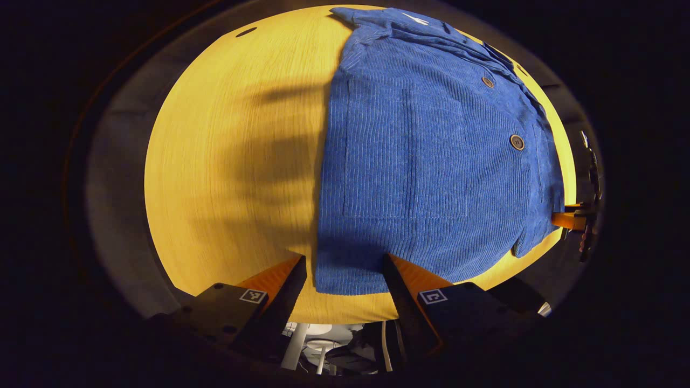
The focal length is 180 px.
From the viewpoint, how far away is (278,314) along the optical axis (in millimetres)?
72

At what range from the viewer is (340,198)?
0.137m

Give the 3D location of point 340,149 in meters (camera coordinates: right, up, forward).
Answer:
(-0.004, 0.044, 0.132)

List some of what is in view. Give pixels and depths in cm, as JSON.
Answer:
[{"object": "blue garment", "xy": [431, 161], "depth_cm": 13.1}, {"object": "yellow table", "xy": [226, 161], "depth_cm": 13.9}]

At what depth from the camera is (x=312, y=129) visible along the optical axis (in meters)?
0.133

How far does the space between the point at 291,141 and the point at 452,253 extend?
190 millimetres

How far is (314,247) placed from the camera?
0.145 meters

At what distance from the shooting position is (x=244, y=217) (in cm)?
14.5

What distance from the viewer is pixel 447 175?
0.132m

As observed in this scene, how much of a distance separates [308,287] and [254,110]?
8.20 inches

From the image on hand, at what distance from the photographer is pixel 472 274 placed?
0.457 feet

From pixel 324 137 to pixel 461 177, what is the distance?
0.129 metres

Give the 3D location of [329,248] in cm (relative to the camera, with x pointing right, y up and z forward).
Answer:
(-1.3, -4.9, 14.2)

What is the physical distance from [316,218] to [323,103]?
0.114 metres

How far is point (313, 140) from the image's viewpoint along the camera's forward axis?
13.4cm
